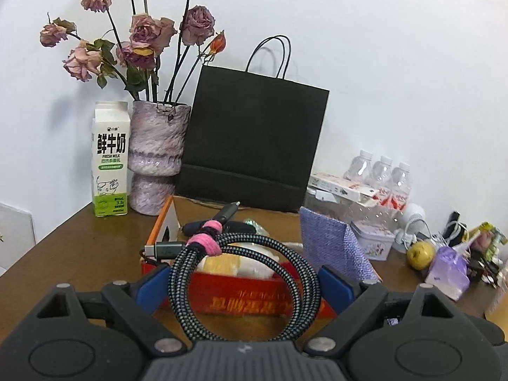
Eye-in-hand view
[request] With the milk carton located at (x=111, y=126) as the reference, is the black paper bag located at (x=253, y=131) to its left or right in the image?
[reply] right
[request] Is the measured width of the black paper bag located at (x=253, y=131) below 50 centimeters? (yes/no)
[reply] yes
